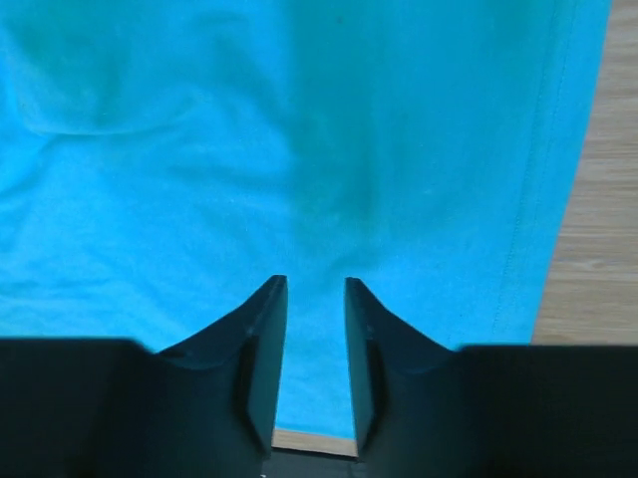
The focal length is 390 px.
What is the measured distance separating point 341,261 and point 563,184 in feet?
0.325

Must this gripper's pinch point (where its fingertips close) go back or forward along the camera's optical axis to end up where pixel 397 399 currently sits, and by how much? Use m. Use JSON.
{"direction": "back", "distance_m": 0.097}

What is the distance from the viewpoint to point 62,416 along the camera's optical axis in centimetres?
3.1

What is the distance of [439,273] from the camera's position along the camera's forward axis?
184 millimetres

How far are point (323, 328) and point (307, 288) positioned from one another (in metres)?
0.029

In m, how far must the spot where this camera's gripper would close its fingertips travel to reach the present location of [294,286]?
0.055

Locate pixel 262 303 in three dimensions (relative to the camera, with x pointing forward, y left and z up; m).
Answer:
(0.112, 0.017, -0.019)

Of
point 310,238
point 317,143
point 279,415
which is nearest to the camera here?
point 317,143

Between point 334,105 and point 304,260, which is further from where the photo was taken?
point 304,260

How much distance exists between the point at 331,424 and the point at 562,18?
250 millimetres

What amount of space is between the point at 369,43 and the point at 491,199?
7.9 cm

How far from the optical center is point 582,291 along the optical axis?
0.179 m

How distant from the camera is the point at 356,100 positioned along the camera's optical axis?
0.150m

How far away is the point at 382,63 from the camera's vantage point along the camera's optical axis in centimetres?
14.2

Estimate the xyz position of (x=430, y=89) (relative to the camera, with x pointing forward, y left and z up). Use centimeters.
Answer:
(14.4, -4.1, 5.5)

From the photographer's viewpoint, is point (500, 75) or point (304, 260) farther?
point (304, 260)

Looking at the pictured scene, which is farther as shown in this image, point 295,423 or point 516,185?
point 295,423

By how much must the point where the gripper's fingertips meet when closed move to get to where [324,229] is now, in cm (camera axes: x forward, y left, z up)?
(3.1, -0.5, 2.2)

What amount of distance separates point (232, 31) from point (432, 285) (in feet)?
0.458

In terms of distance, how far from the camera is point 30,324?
0.851 feet

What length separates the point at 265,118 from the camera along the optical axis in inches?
6.28

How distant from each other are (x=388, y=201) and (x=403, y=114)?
0.122 feet

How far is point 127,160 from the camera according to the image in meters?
0.179

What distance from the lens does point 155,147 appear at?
17.4 cm

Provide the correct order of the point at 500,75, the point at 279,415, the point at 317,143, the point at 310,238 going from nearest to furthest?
the point at 500,75
the point at 317,143
the point at 310,238
the point at 279,415

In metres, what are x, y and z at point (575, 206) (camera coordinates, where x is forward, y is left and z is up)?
(0.159, -0.105, 0.013)

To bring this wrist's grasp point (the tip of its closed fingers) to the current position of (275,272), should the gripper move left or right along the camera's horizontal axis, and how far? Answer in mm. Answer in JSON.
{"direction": "left", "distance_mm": 20}
